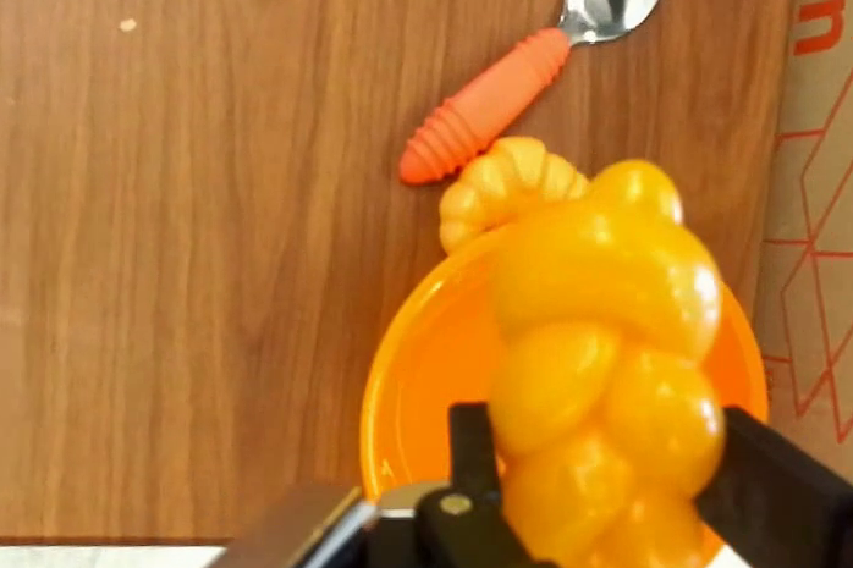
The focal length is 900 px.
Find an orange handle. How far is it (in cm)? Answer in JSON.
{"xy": [467, 122], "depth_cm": 33.5}
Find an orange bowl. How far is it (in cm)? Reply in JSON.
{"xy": [440, 348], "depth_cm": 33.5}
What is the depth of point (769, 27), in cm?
38.2
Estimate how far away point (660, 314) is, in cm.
15.4
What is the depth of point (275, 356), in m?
0.345
